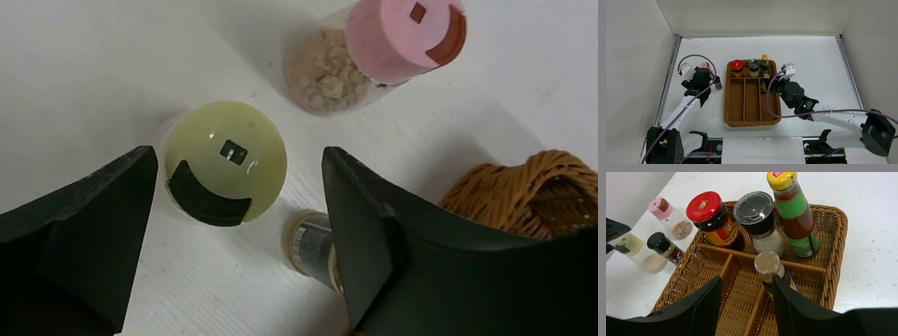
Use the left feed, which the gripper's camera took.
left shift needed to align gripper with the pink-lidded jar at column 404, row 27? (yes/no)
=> No.
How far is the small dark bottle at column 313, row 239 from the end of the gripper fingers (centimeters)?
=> 10.3 cm.
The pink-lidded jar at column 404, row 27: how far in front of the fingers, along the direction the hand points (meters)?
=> 0.065 m.
